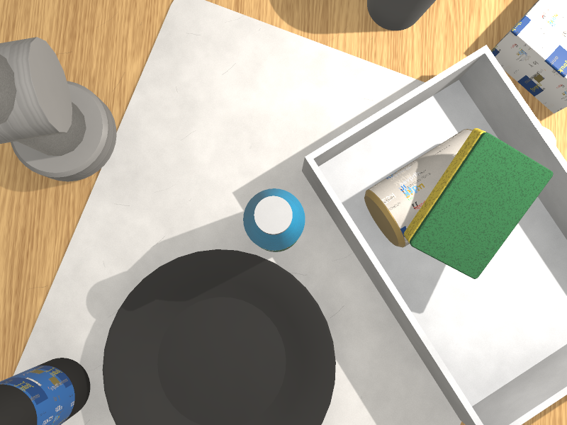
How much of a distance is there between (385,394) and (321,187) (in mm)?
223

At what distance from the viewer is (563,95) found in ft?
1.71

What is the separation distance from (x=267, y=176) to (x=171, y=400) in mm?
247

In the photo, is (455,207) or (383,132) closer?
(455,207)

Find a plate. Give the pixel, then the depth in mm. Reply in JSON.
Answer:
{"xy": [219, 346], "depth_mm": 529}

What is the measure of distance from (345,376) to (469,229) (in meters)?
0.20

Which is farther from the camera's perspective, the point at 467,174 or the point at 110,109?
the point at 110,109

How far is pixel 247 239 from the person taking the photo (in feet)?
1.78

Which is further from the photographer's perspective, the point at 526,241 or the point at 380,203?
the point at 526,241

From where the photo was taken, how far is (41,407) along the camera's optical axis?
42.5cm

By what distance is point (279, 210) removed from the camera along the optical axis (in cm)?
40.9

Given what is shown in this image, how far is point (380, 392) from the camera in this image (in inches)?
20.85

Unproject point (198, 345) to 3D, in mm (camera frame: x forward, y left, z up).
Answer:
(530, 86, -135)

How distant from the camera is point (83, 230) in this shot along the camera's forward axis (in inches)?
21.43

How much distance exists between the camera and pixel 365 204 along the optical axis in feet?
1.79

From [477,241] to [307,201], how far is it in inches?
6.84

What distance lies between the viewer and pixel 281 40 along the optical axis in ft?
1.85

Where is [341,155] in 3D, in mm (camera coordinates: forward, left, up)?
(549, -62, 60)
